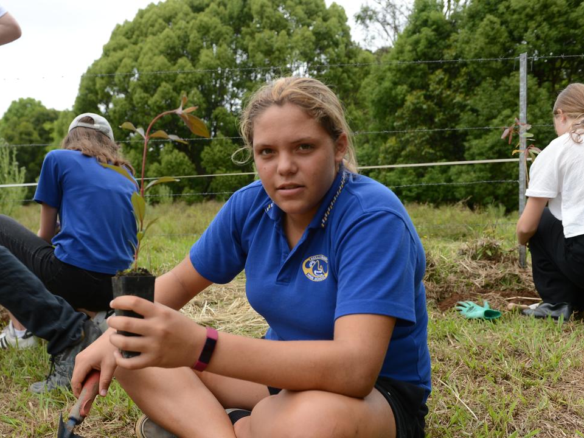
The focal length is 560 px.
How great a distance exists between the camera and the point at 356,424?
1.28 meters

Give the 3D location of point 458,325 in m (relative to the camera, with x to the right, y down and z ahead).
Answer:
(0.85, 0.54, 2.92)

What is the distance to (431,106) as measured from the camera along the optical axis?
35.8ft

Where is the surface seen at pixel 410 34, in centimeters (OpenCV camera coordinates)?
(239, -372, 1146)

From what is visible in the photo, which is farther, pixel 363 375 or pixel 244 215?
pixel 244 215

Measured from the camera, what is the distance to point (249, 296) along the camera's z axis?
1.55 m

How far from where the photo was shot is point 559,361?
231cm

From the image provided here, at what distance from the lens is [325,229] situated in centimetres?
146

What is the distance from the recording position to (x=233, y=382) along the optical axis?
175cm

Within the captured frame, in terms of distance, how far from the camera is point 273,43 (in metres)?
14.0

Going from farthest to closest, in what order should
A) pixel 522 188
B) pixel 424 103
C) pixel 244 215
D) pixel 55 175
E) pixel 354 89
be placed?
pixel 354 89 > pixel 424 103 > pixel 522 188 > pixel 55 175 > pixel 244 215

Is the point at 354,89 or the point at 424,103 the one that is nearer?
the point at 424,103

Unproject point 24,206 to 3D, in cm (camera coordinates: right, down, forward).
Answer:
(-677, -32, 1386)

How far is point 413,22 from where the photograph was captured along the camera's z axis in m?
11.3

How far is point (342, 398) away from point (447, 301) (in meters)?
2.38

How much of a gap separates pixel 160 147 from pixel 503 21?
23.6 ft

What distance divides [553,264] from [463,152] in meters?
8.02

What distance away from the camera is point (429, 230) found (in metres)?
6.48

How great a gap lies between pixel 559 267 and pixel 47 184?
257 cm

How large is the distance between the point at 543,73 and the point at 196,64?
8.14m

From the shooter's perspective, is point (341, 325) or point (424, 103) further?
point (424, 103)

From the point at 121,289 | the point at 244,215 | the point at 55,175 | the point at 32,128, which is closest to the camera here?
the point at 121,289

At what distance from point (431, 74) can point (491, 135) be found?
224 cm
